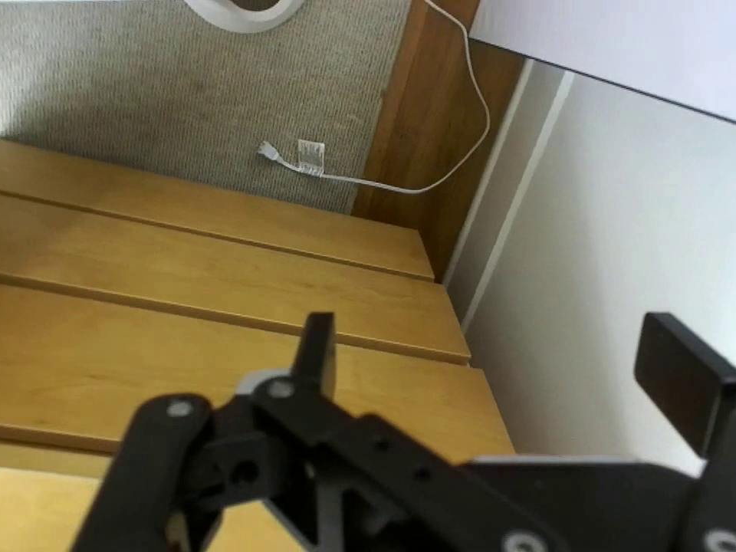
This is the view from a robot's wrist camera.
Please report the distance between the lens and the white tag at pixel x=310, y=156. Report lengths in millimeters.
1145 mm, roughly.
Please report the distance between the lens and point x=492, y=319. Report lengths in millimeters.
1034 mm, roughly.
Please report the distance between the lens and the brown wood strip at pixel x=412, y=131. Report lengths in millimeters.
1140 mm, roughly.
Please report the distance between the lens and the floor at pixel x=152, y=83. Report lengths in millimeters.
1062 mm, roughly.
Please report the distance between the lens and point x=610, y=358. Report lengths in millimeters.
679 mm, roughly.
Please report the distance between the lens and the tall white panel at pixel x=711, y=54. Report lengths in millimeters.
479 mm, roughly.
